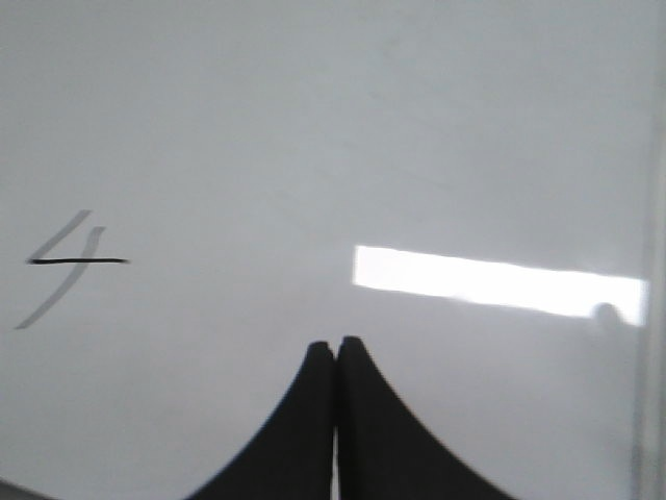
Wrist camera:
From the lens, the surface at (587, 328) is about 272 millimeters away.
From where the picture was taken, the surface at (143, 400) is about 283 millimeters away.
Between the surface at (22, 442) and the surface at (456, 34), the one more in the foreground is the surface at (22, 442).
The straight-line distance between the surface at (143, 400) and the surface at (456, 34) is 329 millimeters.
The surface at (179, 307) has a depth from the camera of 307 millimeters.
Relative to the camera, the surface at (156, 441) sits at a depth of 272 millimeters.
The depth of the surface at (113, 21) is 451 millimeters.
